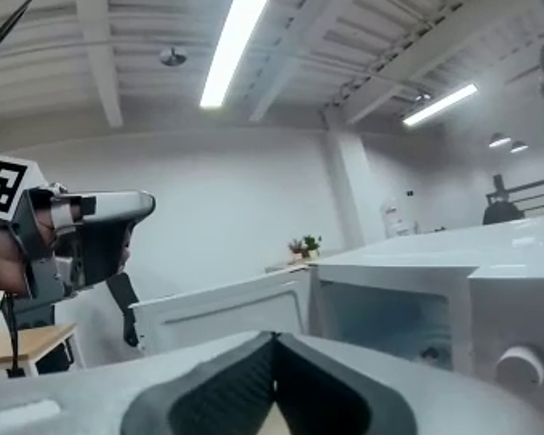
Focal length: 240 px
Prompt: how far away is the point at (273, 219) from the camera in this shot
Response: 297 cm

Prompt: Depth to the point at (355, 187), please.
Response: 331 cm

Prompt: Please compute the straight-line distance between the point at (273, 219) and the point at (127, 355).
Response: 223 cm

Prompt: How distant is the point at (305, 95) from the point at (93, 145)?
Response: 268 cm

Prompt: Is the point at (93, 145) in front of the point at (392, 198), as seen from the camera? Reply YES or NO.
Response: YES

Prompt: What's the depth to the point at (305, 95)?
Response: 307 cm

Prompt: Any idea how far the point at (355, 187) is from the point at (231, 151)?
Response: 176 cm

